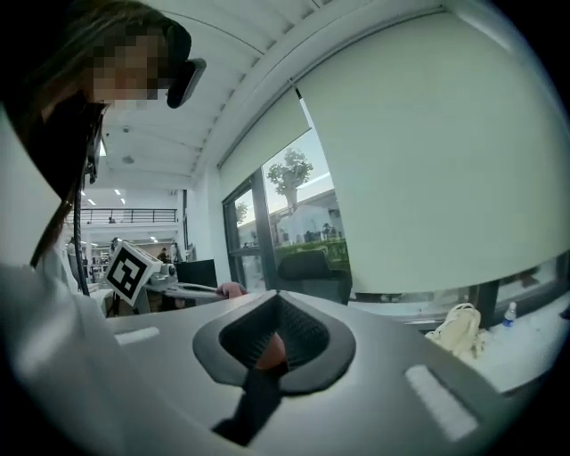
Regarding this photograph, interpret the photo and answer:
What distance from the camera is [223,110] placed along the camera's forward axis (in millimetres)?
1405

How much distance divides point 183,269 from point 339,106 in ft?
6.12

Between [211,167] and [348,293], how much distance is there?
254.2 cm

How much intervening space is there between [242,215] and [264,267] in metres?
0.81

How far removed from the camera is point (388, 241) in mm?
578

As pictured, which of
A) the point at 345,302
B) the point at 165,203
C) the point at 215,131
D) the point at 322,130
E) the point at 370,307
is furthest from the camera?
the point at 165,203

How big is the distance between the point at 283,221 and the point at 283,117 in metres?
0.99

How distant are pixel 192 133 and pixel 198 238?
1.91 m

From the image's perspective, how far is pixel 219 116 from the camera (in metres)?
1.48

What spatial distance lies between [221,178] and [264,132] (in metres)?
1.19

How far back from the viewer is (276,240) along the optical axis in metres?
1.28

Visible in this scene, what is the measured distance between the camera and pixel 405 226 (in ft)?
1.70

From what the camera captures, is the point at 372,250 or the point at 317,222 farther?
the point at 317,222

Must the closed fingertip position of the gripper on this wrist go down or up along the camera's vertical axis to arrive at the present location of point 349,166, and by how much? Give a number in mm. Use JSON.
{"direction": "up", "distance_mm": 396}

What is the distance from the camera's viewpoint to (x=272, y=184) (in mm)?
1257

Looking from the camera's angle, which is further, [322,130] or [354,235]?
[322,130]

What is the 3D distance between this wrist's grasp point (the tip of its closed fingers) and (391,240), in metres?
0.72

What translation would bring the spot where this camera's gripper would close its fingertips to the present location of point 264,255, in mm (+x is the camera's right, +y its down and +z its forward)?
(-174, 250, 1236)

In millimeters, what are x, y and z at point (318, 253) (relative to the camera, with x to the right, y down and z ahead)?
(206, 162, 756)

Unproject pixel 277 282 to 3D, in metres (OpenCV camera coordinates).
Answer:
(-0.037, 0.398, 0.890)

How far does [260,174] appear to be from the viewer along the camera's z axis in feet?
4.61

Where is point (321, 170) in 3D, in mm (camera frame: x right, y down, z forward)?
(270, -379, 872)

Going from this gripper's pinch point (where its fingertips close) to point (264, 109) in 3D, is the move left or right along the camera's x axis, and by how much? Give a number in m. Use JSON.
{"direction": "left", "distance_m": 0.192}

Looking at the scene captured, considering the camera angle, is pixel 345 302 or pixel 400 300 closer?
pixel 345 302

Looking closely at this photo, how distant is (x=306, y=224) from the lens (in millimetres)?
1011

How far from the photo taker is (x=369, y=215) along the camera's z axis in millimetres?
649

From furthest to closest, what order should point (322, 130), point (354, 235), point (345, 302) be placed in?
point (322, 130) > point (354, 235) > point (345, 302)
